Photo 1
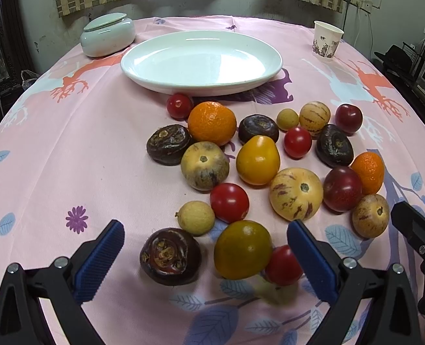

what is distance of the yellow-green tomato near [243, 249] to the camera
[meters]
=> about 0.11 meters
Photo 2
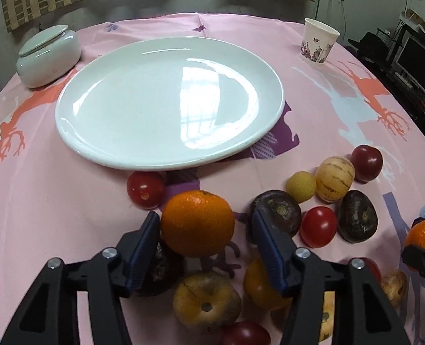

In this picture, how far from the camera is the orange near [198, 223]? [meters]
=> about 0.10 meters
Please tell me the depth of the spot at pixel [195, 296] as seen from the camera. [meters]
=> about 0.09 meters
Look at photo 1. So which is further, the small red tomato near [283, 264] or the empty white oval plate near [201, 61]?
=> the empty white oval plate
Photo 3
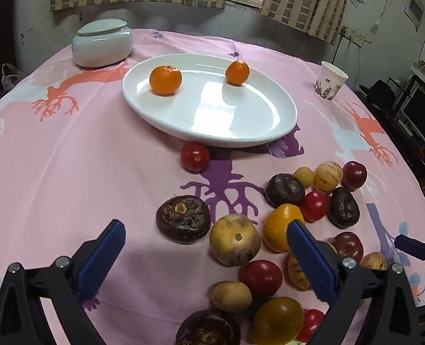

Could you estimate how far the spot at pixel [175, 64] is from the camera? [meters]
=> about 0.32 meters
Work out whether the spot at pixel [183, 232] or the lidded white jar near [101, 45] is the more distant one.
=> the lidded white jar near [101, 45]
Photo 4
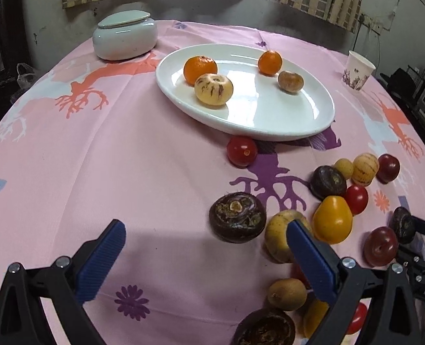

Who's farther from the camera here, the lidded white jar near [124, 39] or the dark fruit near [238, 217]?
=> the lidded white jar
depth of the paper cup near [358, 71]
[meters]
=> about 0.30 meters
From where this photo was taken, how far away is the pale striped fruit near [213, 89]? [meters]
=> about 0.21 meters
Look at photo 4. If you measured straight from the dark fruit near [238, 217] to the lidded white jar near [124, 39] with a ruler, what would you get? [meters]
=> about 0.35 meters
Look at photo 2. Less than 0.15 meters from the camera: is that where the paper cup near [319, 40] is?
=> no
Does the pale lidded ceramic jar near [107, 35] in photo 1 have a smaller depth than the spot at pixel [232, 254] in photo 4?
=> no
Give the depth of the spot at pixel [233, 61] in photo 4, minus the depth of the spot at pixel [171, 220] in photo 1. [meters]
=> 0.16 meters
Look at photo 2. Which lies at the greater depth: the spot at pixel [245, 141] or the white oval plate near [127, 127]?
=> the white oval plate near [127, 127]
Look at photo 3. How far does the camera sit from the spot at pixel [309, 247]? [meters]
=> about 0.08 meters
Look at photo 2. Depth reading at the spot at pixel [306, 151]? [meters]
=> about 0.19 meters
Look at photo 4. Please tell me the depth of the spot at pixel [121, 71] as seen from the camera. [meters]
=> about 0.28 meters
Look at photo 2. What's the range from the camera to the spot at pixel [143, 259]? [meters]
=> about 0.08 meters
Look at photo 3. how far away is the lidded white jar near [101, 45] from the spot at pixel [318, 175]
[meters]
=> about 0.41 meters
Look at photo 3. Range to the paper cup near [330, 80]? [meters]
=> about 0.35 meters
